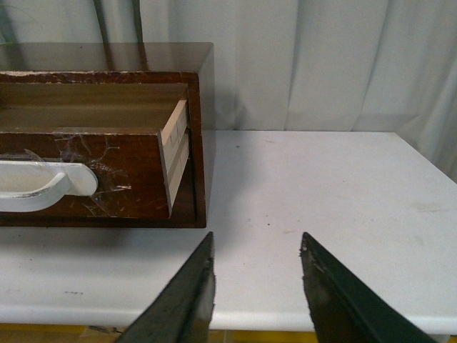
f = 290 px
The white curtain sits fifty-seven centimetres from the camera.
